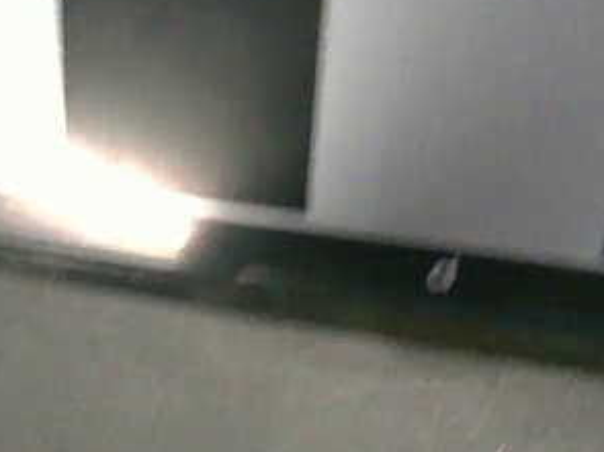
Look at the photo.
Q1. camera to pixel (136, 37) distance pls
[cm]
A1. 9.1 cm

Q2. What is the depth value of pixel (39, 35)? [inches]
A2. 3.6 in

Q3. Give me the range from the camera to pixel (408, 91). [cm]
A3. 8.7 cm

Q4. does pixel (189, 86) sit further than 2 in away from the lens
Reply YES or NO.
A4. YES

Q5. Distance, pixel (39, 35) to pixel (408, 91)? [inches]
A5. 1.7 in

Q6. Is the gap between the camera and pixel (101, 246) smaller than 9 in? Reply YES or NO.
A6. YES

